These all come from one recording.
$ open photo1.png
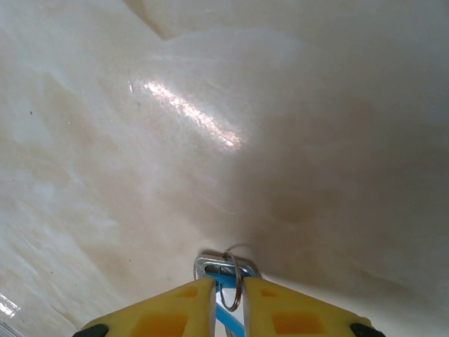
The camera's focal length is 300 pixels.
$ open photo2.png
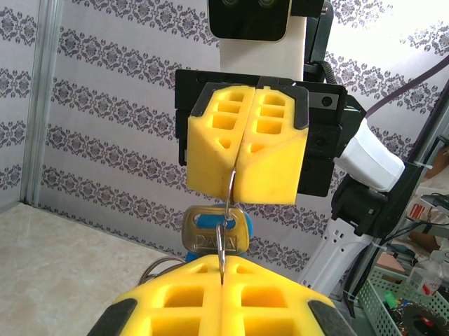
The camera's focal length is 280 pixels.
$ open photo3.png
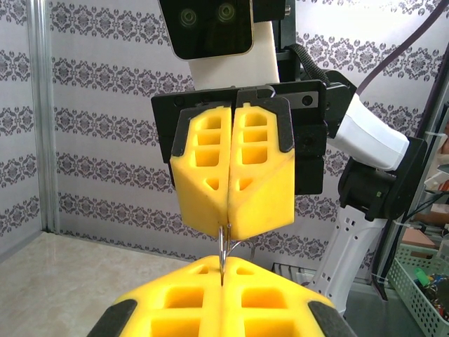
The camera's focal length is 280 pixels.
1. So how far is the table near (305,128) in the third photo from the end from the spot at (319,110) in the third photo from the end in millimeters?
5 mm
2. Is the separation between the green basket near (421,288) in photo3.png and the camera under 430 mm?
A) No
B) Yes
A
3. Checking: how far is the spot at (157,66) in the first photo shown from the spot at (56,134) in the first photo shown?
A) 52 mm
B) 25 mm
A
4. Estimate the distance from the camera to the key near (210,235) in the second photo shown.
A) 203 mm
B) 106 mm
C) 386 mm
B
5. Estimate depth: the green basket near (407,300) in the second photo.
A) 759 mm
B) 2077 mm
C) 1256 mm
A
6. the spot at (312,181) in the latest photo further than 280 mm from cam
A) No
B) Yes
A
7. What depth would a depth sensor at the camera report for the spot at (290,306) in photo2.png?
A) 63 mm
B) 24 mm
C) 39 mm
A
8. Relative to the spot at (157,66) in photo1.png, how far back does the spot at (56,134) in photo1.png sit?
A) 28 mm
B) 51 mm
A
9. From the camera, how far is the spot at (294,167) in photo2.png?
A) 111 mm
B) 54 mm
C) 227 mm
A
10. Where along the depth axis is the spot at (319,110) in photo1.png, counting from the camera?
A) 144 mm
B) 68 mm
B
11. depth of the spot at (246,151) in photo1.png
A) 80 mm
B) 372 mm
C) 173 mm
A
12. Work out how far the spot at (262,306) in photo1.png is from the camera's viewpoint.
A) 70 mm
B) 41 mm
A
